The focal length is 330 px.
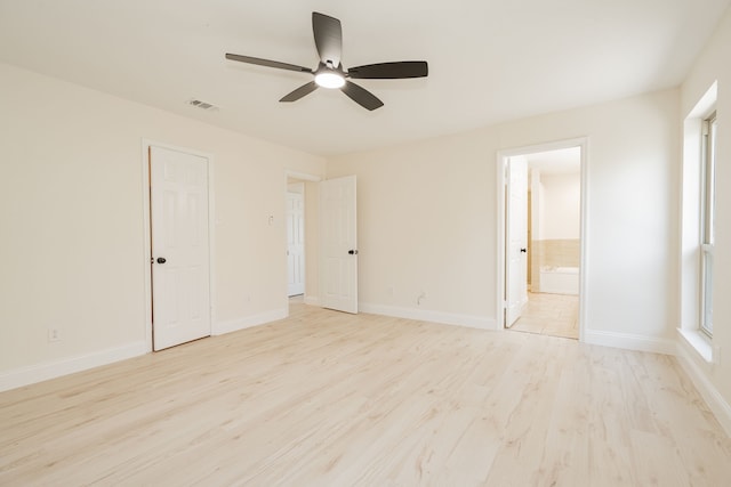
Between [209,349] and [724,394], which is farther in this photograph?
[209,349]

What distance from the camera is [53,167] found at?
2824 mm

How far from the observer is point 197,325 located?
3.87 meters

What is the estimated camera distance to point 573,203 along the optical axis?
23.9ft

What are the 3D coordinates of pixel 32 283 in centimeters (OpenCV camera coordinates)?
(-277, 33, 271)

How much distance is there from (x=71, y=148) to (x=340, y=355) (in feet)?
10.3

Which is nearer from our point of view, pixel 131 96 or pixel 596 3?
pixel 596 3

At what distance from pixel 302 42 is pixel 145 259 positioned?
2.68 m

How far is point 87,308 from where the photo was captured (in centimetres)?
302

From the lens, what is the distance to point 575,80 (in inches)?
115

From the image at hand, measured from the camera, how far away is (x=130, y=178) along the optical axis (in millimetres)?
3303

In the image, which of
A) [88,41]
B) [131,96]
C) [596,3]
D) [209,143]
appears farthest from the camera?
[209,143]

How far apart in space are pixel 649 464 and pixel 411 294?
3.23m

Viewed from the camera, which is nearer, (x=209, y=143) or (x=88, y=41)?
(x=88, y=41)

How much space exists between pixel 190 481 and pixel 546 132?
4.37 metres

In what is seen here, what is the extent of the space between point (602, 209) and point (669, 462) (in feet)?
8.16

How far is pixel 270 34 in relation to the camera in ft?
7.39

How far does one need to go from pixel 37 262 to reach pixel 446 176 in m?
4.36

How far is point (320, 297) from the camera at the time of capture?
5.65 m

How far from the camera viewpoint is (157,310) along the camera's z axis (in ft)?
11.5

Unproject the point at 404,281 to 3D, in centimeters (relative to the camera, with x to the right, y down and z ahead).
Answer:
(59, 56, 486)

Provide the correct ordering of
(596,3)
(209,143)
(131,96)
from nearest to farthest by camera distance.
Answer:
(596,3)
(131,96)
(209,143)

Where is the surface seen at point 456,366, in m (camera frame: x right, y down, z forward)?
(0.83, 1.13, 2.99)
